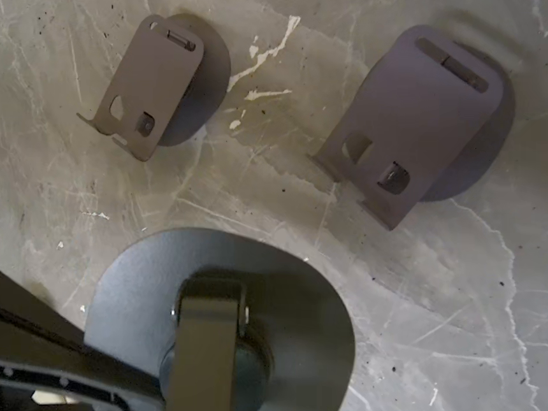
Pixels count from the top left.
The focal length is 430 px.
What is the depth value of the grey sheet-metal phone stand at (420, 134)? Approx. 8.4 inches.
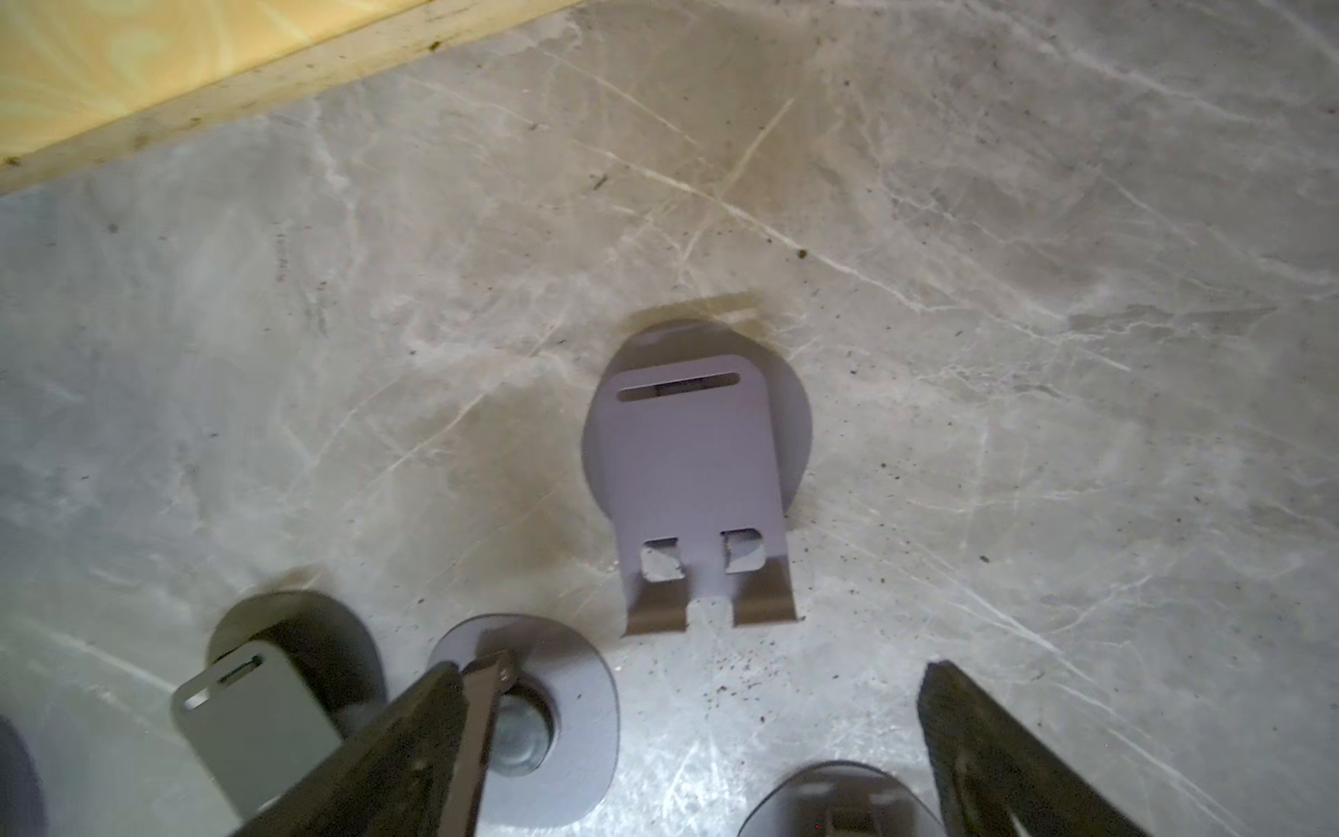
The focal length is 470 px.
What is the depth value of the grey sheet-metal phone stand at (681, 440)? Approx. 6.5 inches.
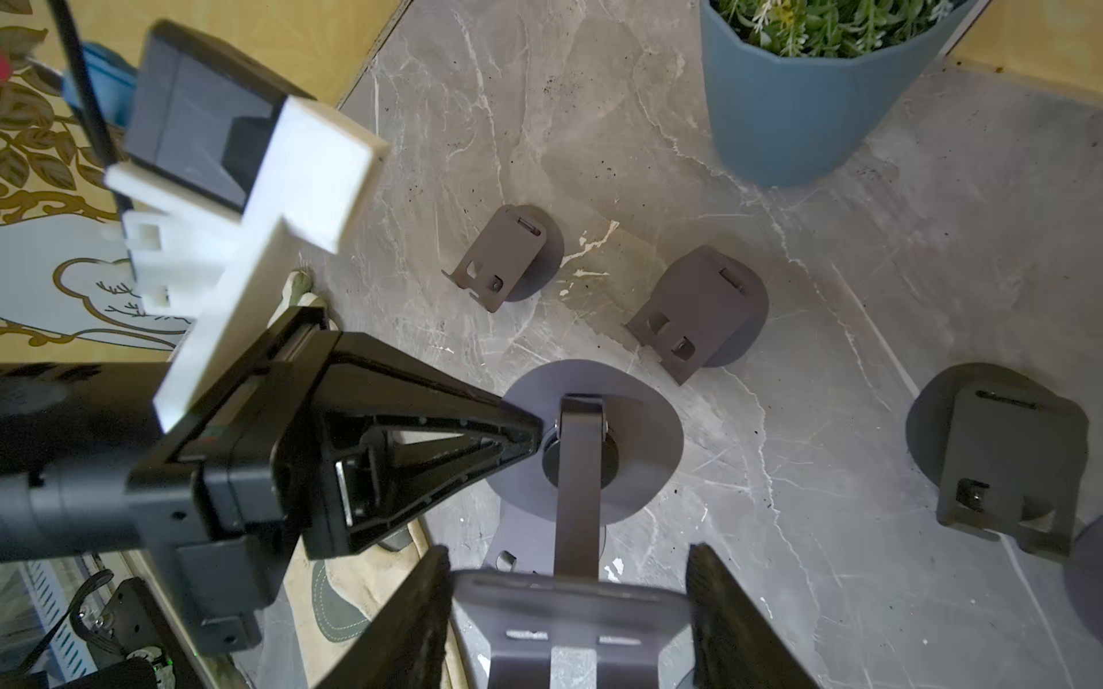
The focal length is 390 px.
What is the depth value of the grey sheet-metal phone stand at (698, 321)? Approx. 11.0 inches.
